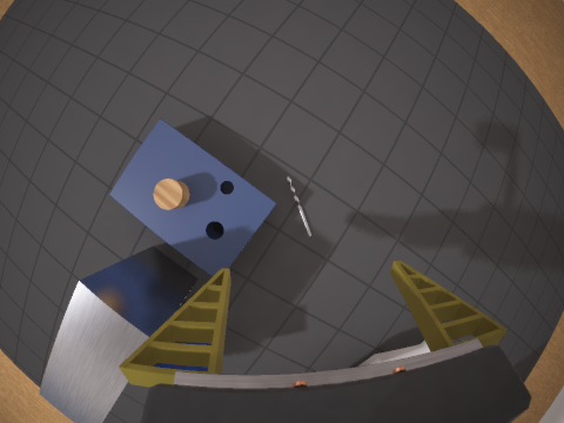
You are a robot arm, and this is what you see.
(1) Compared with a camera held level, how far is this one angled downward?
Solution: 84 deg
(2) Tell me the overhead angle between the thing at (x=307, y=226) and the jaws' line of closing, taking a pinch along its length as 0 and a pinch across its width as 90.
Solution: 70 deg
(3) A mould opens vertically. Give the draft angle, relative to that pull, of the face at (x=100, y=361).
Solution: 90 deg
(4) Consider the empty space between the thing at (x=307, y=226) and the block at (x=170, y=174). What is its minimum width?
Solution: 1.7 centimeters
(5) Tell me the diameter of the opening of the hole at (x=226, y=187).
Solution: 1.0 centimeters
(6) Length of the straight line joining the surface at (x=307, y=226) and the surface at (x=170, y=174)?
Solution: 11.8 centimeters
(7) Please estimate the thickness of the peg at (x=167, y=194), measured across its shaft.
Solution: 2.1 centimeters
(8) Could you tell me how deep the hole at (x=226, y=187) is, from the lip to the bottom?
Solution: 1.9 centimeters
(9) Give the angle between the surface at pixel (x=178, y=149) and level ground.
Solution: 0 deg
